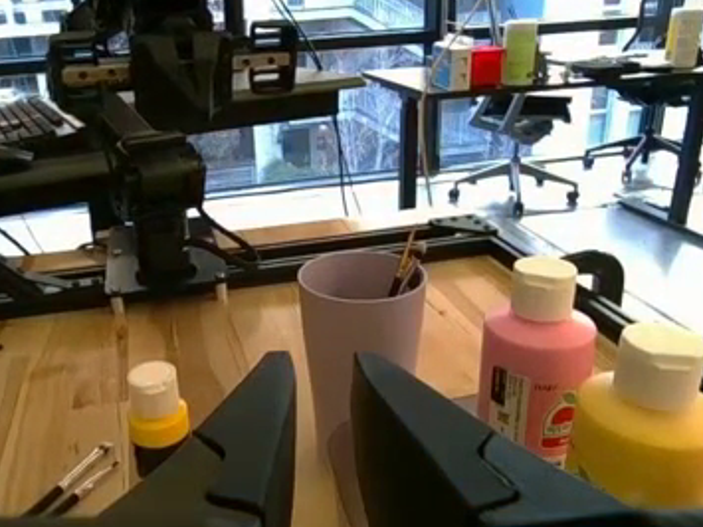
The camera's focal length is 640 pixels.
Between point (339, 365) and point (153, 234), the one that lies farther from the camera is point (153, 234).
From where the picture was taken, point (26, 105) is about 45 in away.
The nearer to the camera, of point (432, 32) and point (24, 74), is point (24, 74).
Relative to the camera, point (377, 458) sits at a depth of 3 in.
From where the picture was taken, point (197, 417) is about 18 in away.
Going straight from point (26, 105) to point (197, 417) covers 38 in.
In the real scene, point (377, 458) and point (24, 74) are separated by 140 in, point to point.
